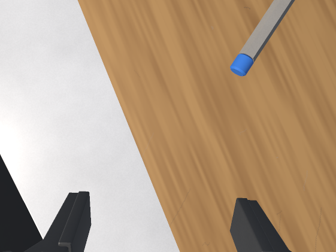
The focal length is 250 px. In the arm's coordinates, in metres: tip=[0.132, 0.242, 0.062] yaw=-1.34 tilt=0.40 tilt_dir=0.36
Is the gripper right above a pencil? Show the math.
Pencil: pixel (272, 19)
Going straight down, the gripper lands at: (161, 201)
Gap right in the picture ~ 0.057 m
Gap up in the picture ~ 0.106 m
Picture right, in the arm's axes = (cos(yaw), sin(yaw)) = (cos(-1.34), sin(-1.34)) = (0.229, -0.973)
Picture up, in the arm's axes = (-sin(yaw), cos(yaw)) = (0.973, 0.229)
Move = gap right * picture right + gap up * picture up = 0.057 * (0.229, -0.973) + 0.106 * (0.973, 0.229) = (0.116, -0.031) m
New position = tip + move = (0.132, 0.242) + (0.116, -0.031) = (0.248, 0.211) m
Length of the move = sqrt(0.116**2 + (-0.031)**2) = 0.120 m
Lined up (within 0.02 m)? 0.120 >= 0.02, so no
